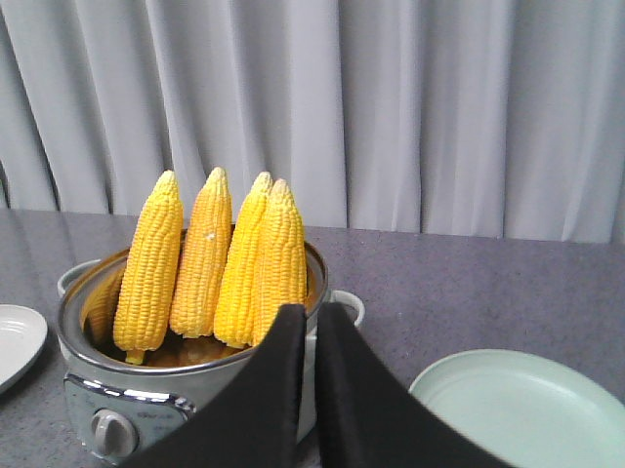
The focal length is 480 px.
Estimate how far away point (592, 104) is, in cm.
67.2
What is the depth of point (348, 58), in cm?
72.8
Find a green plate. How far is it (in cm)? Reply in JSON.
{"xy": [527, 406], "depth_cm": 45.3}
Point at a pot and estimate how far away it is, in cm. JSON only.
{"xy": [108, 400], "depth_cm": 34.8}
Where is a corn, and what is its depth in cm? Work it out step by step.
Location: (211, 258)
Endpoints: (188, 338), (221, 168)
Apparent span = √((221 - 188)² + (338 - 168)²) = 173 px
Real span ≈ 18.2 cm
Distance = focal length · real span / apparent span = 480 · 18.2 / 173 = 50.5 cm
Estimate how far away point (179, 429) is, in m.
0.066
